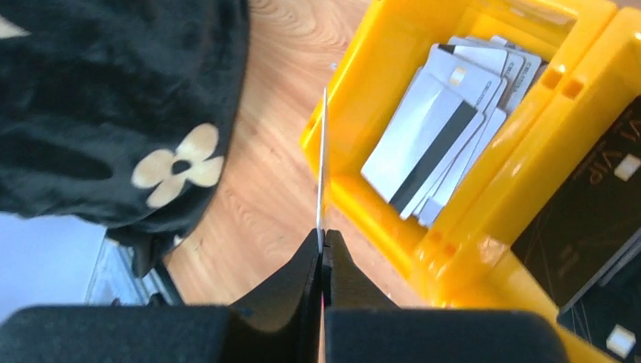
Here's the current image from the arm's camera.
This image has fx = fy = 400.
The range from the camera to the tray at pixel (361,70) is 24.7 cm.
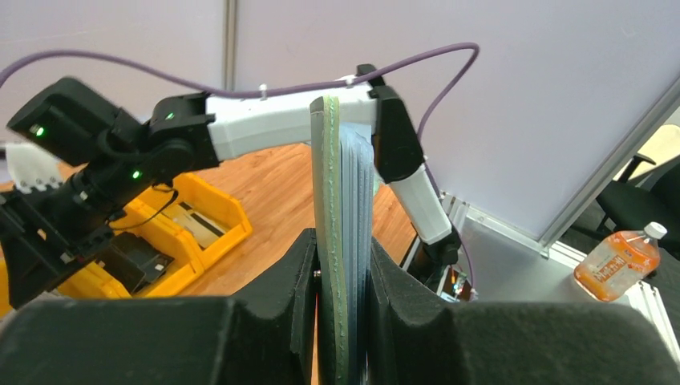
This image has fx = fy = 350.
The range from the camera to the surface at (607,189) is 213.2 cm.
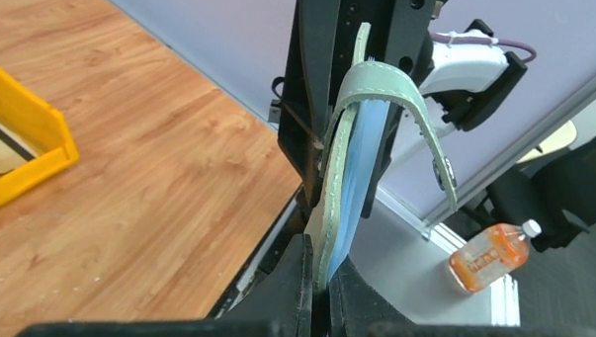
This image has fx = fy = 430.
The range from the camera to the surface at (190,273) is 60.7 cm.
